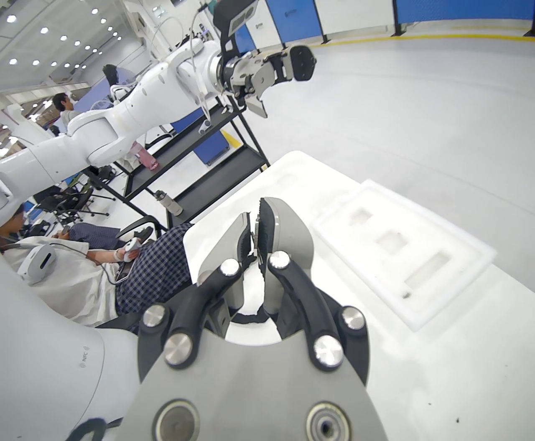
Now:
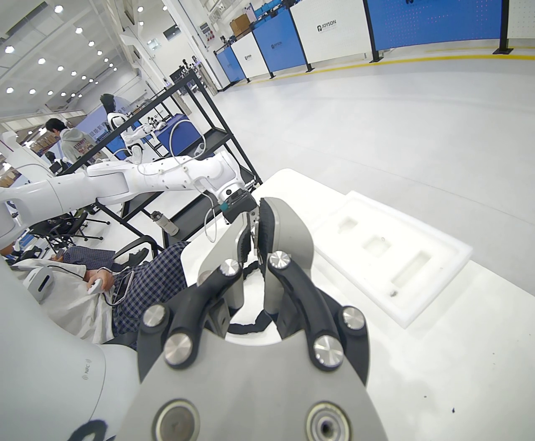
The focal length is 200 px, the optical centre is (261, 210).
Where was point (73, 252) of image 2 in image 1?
[79, 229]
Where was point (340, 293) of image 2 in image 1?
[348, 290]
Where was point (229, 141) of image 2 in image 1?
[236, 118]
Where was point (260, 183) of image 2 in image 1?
[267, 165]
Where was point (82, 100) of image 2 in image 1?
[87, 72]
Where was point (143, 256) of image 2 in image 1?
[148, 234]
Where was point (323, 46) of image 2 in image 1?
[341, 15]
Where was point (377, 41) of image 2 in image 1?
[400, 12]
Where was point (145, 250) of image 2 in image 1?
[150, 229]
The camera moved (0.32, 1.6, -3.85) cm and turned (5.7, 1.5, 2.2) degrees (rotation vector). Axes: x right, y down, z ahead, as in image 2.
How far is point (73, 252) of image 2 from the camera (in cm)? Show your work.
In image 1: (79, 229)
Lens distortion: too large to triangulate
Depth by eye ~ 138.6 cm
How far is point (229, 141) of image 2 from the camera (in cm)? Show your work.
In image 1: (236, 118)
Lens distortion: small
Corrected for the turn = (236, 118) rotated by (-5.7, -1.5, -2.2) degrees = (229, 142)
Disparity in y = 142 - 141 = 1 px, too small to triangulate
Depth by eye ~ 301.2 cm
